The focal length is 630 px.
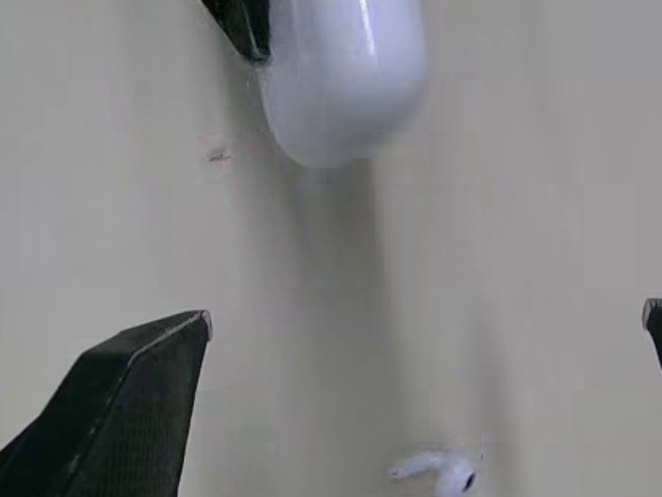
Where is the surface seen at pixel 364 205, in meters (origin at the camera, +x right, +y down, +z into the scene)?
(0.012, -0.016, 0.233)

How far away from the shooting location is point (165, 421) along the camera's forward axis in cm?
8.4

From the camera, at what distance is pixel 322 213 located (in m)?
0.230

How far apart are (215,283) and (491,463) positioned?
4.69 inches

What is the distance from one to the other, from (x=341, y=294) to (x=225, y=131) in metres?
0.071

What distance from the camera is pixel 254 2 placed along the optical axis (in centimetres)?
12.9

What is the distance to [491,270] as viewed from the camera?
23.8 cm

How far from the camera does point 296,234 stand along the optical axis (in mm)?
226

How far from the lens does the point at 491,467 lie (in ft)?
0.741

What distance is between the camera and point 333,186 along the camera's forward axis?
0.762 ft

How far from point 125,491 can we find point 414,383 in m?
0.165

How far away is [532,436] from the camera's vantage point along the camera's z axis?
229 millimetres

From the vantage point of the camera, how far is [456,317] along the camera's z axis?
0.765 ft

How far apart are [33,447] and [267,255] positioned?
0.520 feet

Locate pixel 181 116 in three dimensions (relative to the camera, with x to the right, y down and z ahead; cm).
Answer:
(-5.1, -4.6, 22.5)

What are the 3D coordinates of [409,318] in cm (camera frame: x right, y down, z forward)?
(2.9, 2.6, 23.0)
